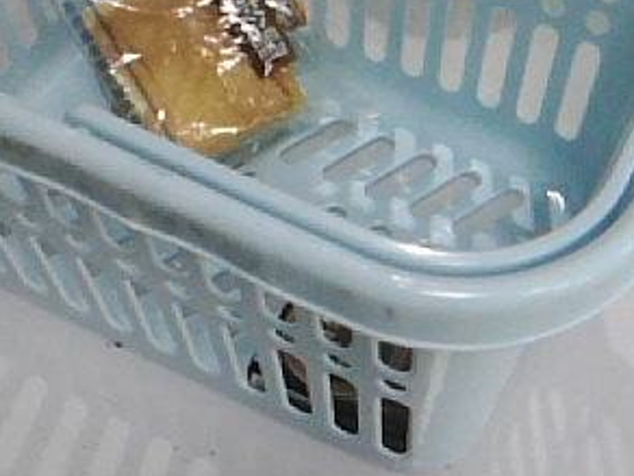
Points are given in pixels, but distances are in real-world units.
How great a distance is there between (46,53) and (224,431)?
20.3cm

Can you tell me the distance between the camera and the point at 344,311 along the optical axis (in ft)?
0.811

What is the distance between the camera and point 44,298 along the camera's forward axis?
439mm

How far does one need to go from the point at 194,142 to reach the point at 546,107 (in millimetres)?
150

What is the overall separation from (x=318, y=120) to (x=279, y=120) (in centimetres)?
5.2

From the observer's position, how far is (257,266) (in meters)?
0.255

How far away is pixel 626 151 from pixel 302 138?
0.827 ft

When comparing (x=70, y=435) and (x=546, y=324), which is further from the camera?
(x=70, y=435)

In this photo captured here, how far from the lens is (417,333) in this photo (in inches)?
9.62

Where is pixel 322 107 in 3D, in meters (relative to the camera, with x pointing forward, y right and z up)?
(0.511, 0.003, 0.061)

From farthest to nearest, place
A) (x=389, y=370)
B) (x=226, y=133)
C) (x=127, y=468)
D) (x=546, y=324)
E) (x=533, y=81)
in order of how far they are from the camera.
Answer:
(x=533, y=81) > (x=226, y=133) > (x=127, y=468) > (x=389, y=370) > (x=546, y=324)

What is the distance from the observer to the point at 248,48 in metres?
0.450

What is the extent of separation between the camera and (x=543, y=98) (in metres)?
0.457

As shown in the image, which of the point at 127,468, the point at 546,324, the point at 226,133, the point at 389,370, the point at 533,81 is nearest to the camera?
the point at 546,324

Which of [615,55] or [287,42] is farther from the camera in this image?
[287,42]

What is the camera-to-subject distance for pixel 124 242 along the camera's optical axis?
14.11 inches

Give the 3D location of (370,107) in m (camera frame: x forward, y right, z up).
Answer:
(0.507, 0.025, 0.061)

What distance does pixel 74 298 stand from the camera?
1.386 feet

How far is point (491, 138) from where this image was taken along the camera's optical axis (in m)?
0.486

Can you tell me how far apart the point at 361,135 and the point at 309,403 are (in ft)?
0.516

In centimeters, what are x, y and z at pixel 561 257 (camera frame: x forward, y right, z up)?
(24.4, 5.6, -0.4)

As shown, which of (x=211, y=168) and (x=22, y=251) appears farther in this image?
(x=22, y=251)

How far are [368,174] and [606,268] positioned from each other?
25.0cm
